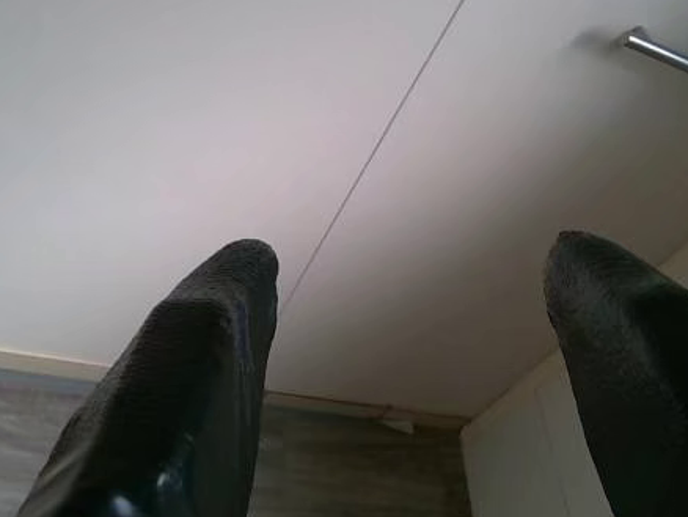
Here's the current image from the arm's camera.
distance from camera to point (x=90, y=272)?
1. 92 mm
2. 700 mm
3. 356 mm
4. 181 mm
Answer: 2
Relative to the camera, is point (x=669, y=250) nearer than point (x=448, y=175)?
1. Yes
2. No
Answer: 2
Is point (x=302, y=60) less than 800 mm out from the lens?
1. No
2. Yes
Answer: 2
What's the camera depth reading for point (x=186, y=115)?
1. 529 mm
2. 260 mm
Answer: 1
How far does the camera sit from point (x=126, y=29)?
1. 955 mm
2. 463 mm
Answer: 2
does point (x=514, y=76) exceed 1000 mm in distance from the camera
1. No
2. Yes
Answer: 1
